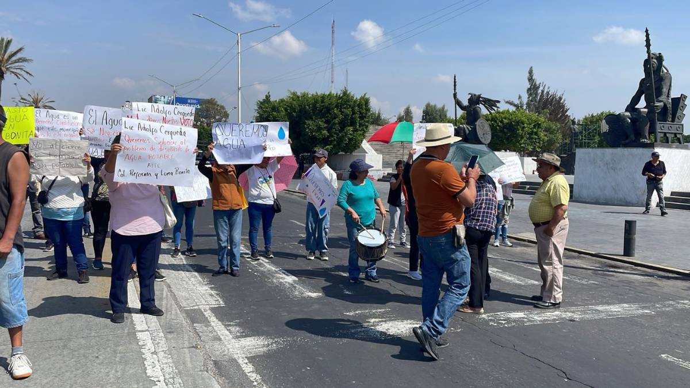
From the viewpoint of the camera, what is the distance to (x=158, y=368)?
438cm

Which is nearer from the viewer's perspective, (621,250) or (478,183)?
(478,183)

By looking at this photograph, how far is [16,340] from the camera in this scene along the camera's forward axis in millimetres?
4191

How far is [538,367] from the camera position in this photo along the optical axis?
4.67 meters

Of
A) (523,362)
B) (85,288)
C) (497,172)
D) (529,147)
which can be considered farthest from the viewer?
(529,147)

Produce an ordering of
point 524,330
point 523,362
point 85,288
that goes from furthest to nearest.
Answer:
point 85,288 > point 524,330 > point 523,362

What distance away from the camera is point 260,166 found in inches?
351

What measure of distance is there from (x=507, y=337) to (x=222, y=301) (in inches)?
129

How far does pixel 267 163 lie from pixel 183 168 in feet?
10.0

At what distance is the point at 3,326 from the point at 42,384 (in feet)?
1.76

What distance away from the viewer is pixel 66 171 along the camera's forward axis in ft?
23.1

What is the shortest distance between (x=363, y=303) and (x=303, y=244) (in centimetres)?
450

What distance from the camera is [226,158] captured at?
25.7 feet

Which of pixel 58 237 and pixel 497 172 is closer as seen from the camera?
pixel 58 237

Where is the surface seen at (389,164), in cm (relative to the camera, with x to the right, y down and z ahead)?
(420, -277, 5197)

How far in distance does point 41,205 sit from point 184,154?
2.48m

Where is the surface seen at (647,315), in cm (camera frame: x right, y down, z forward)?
(353, 142, 643)

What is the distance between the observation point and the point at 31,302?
19.9ft

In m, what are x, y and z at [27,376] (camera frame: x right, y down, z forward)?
(-2.36, 1.36, 4.10)

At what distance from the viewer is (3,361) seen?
14.6 feet

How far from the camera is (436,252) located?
4938mm

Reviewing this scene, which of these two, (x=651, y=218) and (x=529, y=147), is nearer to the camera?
(x=651, y=218)

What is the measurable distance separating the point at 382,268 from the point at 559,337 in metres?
3.61
